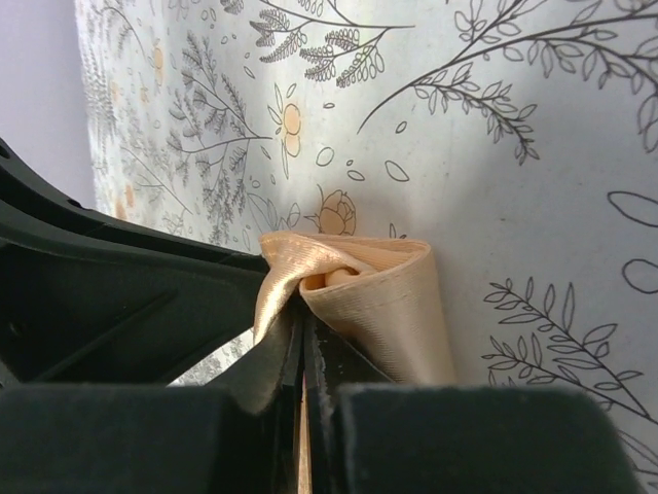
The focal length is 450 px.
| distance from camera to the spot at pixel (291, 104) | 14.9 centimetres |
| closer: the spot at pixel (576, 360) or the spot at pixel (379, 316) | the spot at pixel (576, 360) |
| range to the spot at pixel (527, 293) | 9.4 centimetres |
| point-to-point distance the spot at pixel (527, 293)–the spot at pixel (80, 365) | 12.8 centimetres |
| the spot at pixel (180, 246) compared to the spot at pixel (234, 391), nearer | the spot at pixel (234, 391) |
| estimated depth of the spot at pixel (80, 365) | 13.4 centimetres |
